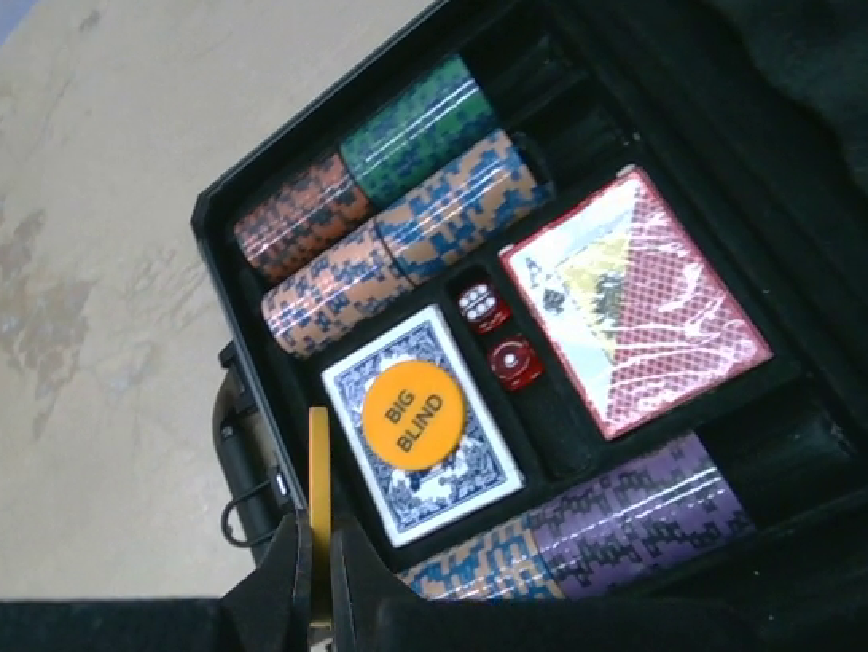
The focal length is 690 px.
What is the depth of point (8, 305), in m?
0.52
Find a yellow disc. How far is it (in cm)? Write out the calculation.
Position in the image: (413, 402)
Edge pixels: (414, 361), (414, 469)
Size in pixels = 469 − 361 = 108 px
True size ≈ 4.8 cm
Depth = focal length × true size / size in pixels = 690 × 4.8 / 108 = 30.7 cm
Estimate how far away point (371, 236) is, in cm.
31.3
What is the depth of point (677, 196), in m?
0.27
